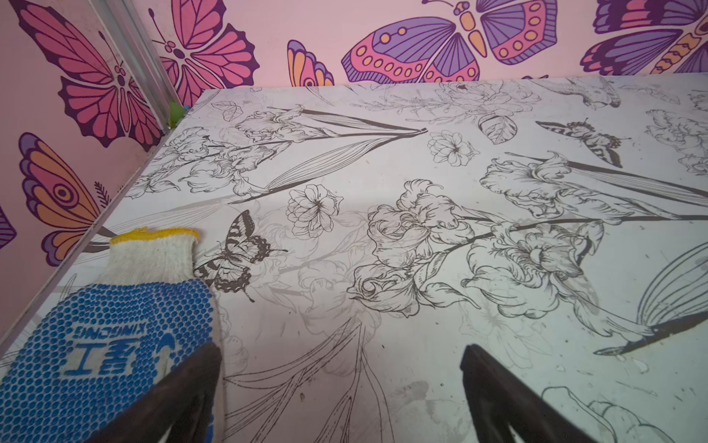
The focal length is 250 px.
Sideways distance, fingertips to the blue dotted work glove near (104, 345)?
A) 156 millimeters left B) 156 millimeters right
A)
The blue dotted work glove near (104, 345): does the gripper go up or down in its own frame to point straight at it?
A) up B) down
B)
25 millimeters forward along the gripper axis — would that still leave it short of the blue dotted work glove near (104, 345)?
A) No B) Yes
B)
